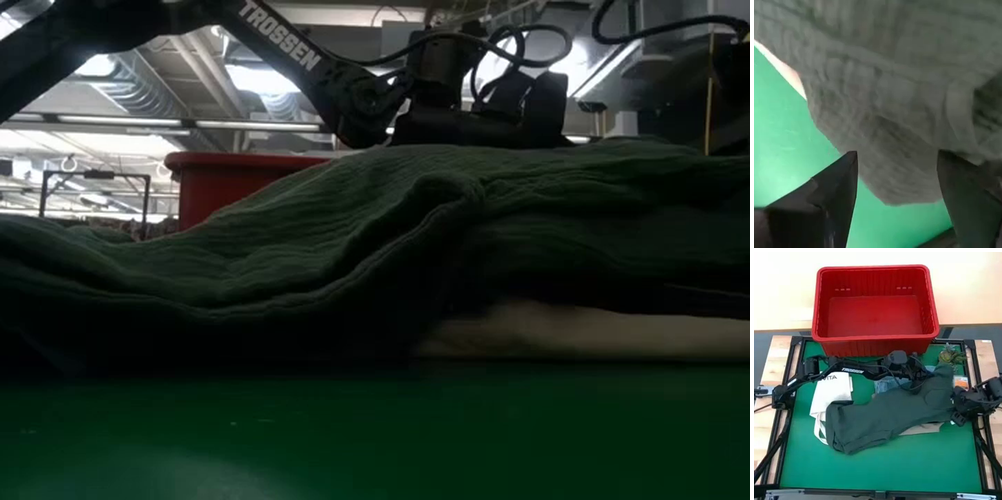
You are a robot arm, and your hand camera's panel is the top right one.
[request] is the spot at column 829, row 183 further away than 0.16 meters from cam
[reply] nope
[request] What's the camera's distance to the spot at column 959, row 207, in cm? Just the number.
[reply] 9
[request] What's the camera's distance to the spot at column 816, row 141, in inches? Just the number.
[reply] 9
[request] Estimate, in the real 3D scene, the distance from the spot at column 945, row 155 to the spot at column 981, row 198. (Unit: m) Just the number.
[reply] 0.03
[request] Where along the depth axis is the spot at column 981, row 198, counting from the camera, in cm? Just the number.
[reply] 7
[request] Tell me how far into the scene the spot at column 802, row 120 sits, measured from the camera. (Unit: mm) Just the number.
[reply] 240
